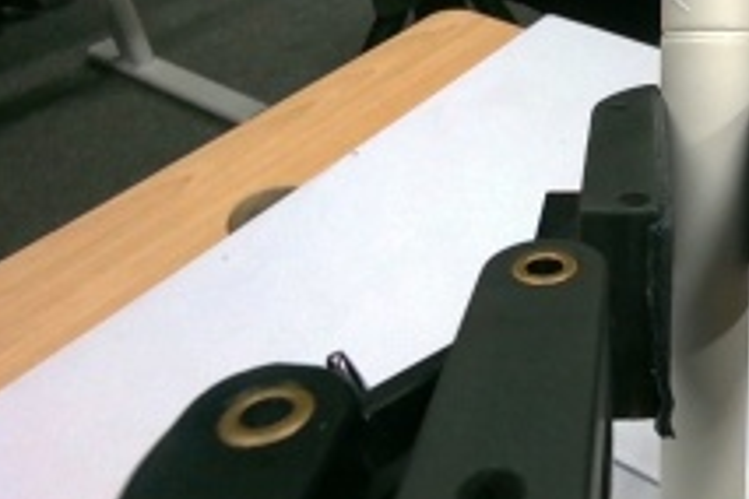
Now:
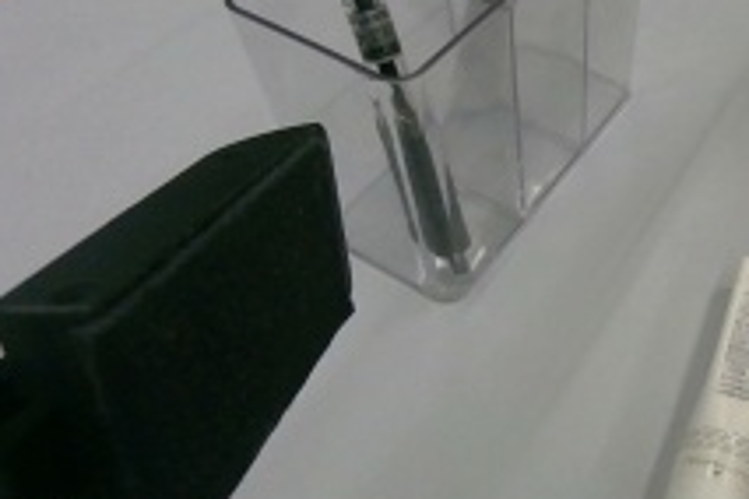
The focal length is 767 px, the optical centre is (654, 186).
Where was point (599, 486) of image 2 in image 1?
out of view
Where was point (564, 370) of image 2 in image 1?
out of view
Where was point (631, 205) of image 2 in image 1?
out of view
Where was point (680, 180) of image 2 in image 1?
out of view
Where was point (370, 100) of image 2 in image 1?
out of view
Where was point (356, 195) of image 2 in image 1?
out of view
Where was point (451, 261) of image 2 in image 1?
out of view
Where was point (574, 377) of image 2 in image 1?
out of view
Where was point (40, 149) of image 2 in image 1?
out of view
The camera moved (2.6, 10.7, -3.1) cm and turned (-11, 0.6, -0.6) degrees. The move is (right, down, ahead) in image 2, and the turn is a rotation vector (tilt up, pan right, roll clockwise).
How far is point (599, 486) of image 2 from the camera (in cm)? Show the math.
Match in image 1: out of view, so can't triangulate
Depth ~ 22.3 cm
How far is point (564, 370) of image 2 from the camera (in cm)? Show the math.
Match in image 1: out of view, so can't triangulate
Depth ~ 24.5 cm
